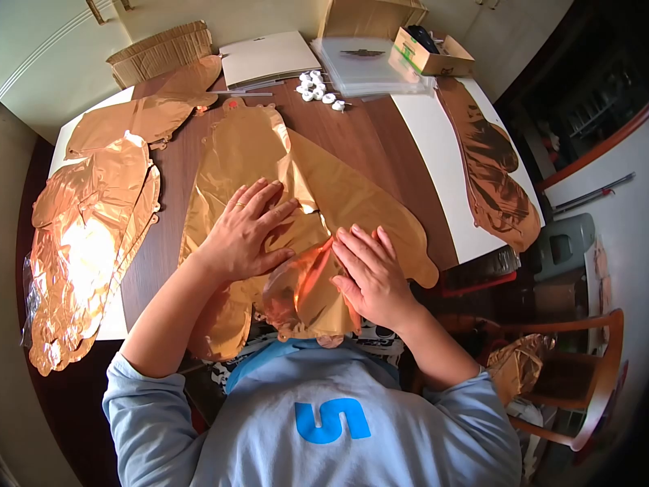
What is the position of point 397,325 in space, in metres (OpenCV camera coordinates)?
(0.098, 0.107, 0.307)

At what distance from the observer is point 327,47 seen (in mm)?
444

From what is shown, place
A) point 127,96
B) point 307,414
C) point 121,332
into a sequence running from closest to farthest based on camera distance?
point 307,414
point 121,332
point 127,96

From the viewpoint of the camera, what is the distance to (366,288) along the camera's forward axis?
0.305 m

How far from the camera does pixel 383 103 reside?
42.1 centimetres

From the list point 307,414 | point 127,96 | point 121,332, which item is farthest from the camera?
point 127,96

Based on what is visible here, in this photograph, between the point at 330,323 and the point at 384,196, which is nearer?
the point at 330,323

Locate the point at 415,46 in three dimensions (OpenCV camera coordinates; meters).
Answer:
(0.228, -0.444, 0.410)

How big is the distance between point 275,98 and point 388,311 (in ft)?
1.334

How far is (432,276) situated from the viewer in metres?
0.367

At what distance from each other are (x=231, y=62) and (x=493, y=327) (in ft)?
3.614

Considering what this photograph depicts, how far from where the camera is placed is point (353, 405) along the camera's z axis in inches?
9.40

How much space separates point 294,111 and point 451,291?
62.1 centimetres

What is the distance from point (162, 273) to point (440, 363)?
0.430m

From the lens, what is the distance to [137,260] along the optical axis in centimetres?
31.2

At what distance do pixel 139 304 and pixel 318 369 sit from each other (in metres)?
0.307

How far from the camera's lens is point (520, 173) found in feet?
1.473

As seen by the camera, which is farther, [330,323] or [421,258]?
[421,258]

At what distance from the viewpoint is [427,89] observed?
0.452 metres

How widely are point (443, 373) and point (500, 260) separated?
1.820 ft

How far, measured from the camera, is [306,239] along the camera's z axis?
354mm

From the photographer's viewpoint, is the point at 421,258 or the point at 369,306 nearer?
the point at 369,306

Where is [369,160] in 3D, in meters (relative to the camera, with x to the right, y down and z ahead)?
(0.076, -0.136, 0.393)
